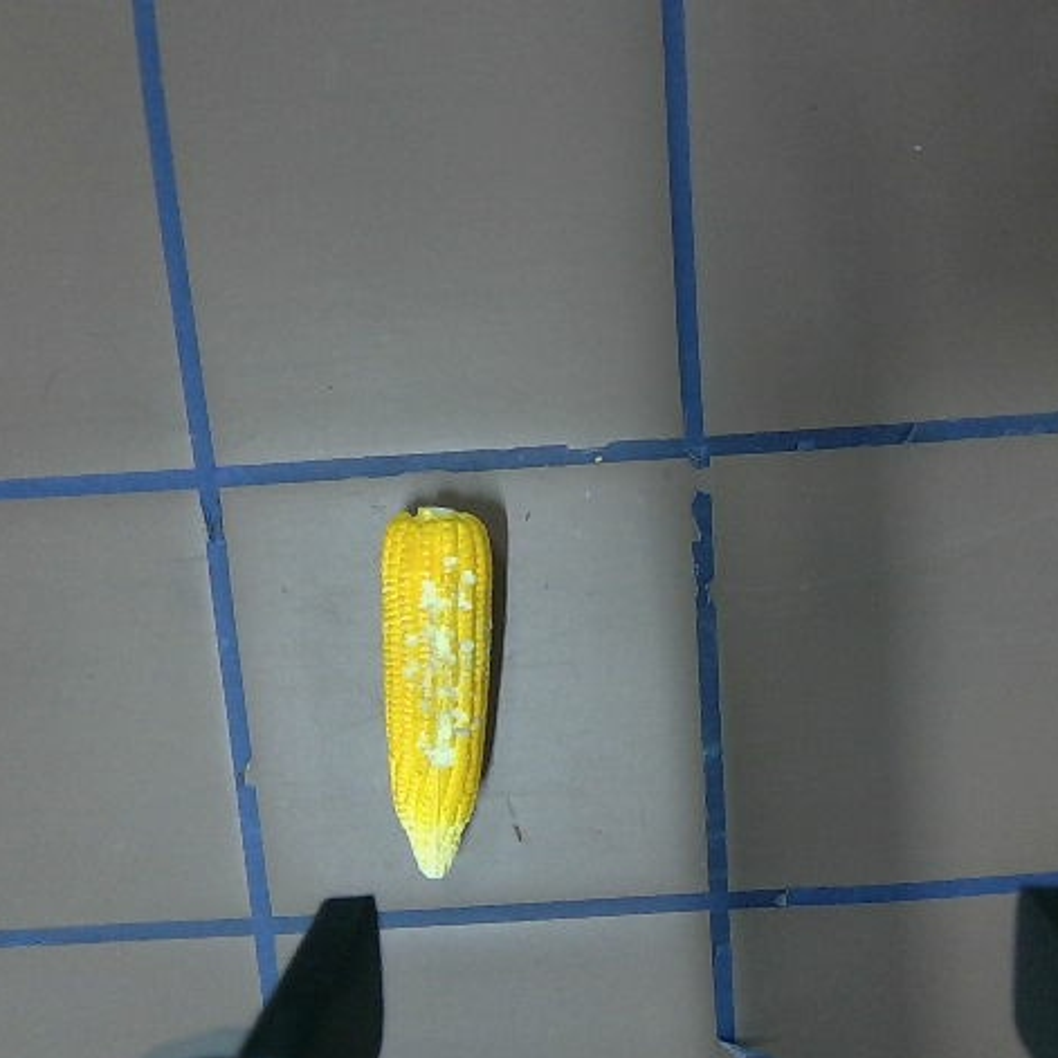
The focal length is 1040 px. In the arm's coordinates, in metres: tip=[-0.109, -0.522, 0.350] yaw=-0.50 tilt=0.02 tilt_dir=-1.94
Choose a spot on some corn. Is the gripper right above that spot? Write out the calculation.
Corn: pixel (434, 551)
Spot straight below the gripper: (637, 567)
Gap right in the picture ≈ -0.092 m
Gap up in the picture ≈ 0.016 m
Picture right, in the arm's axes = (cos(yaw), sin(yaw)) = (cos(-0.50), sin(-0.50)) = (0.878, -0.479)
Picture up, in the arm's axes = (-sin(yaw), cos(yaw)) = (0.479, 0.878)
Move = gap right × picture right + gap up × picture up = -0.092 × (0.878, -0.479) + 0.016 × (0.479, 0.878) = (-0.073, 0.058) m
Target = tip + move = (-0.109, -0.522) + (-0.073, 0.058) = (-0.182, -0.464) m
Length of the move = √((-0.073)² + 0.058²) = 0.093 m
Lined up (within 0.02 m)? 0.093 ≥ 0.02, so no
